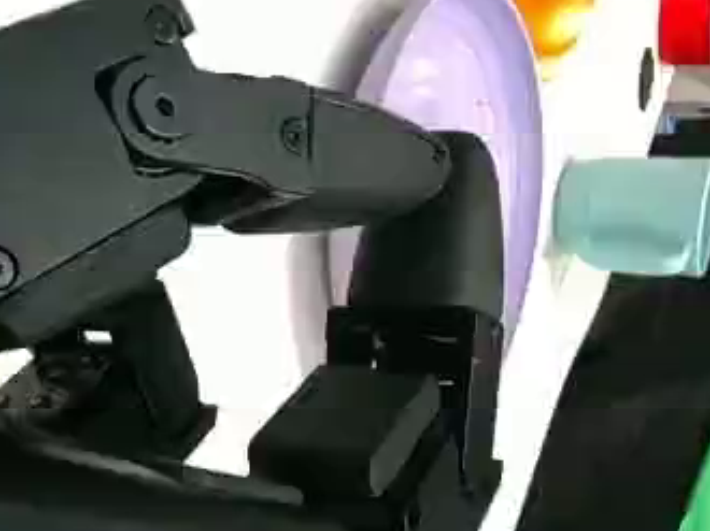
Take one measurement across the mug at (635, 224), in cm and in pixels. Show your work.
True span: about 7.8 cm
Edge pixels: (635, 158), (635, 276)
Span in pixels = 276 - 158 = 118 px
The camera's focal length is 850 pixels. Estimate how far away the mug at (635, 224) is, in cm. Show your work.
Depth = focal length * true span / span in pixels = 850 * 7.8 / 118 = 56.2 cm
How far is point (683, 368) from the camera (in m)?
0.979
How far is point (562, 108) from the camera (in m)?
0.551
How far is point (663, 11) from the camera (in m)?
0.770
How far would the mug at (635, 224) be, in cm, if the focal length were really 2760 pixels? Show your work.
Depth = focal length * true span / span in pixels = 2760 * 7.8 / 118 = 182.4 cm
